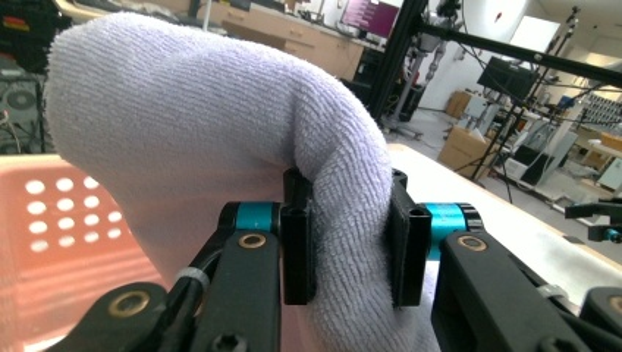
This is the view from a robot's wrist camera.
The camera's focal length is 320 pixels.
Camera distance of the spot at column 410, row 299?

The z-distance from the camera to the spot at column 410, row 299 is 3.1 inches.

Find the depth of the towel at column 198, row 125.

The depth of the towel at column 198, row 125 is 3.5 inches.

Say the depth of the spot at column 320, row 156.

In this image, the depth of the spot at column 320, row 156 is roughly 3.4 inches.

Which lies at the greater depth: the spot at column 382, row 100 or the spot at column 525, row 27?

Of the spot at column 382, row 100 and the spot at column 525, row 27, the more remote from the camera is the spot at column 525, row 27.

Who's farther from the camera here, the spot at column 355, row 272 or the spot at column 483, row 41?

Of the spot at column 355, row 272 and the spot at column 483, row 41, the more remote from the camera is the spot at column 483, row 41.

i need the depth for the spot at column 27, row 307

The spot at column 27, row 307 appears at a camera distance of 8.2 inches.

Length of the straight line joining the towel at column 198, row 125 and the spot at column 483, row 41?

In the real scene, the towel at column 198, row 125 and the spot at column 483, row 41 are separated by 56.6 inches, point to point.

